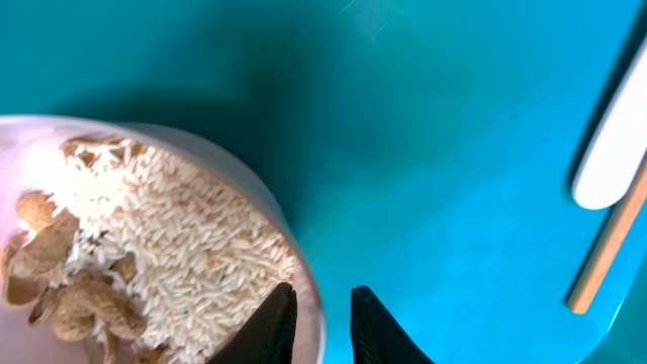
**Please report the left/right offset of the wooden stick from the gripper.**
That's 12.6 cm right.

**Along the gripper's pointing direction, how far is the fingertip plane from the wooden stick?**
Around 4.6 cm forward.

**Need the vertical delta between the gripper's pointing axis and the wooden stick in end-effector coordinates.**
Target offset 0.4 cm up.

